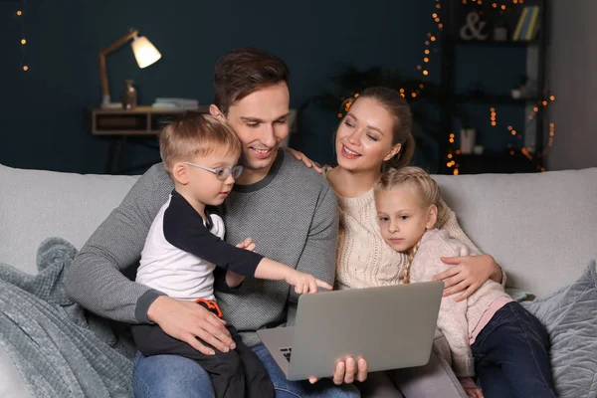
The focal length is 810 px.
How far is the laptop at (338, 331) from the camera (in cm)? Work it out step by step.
Edge pixels: (258, 336), (437, 319)
True span ≈ 35.7 cm
Apparent span = sqrt((437 - 258)^2 + (336 - 319)^2) = 180 px
Depth = focal length * true span / apparent span = 810 * 35.7 / 180 = 160.7 cm
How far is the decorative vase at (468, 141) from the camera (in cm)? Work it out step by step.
Edge pixels: (467, 128), (467, 154)
True span ≈ 18.6 cm
Apparent span = 154 - 128 = 26 px
Depth = focal length * true span / apparent span = 810 * 18.6 / 26 = 579.5 cm
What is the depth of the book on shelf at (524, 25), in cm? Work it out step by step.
Edge pixels: (535, 5), (522, 40)
True span ≈ 26.3 cm
Apparent span = sqrt((535 - 522)^2 + (40 - 5)^2) = 37 px
Depth = focal length * true span / apparent span = 810 * 26.3 / 37 = 575.8 cm
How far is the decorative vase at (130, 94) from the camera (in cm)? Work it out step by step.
Edge pixels: (129, 79), (129, 109)
True span ≈ 19.6 cm
Apparent span = 109 - 79 = 30 px
Depth = focal length * true span / apparent span = 810 * 19.6 / 30 = 529.2 cm
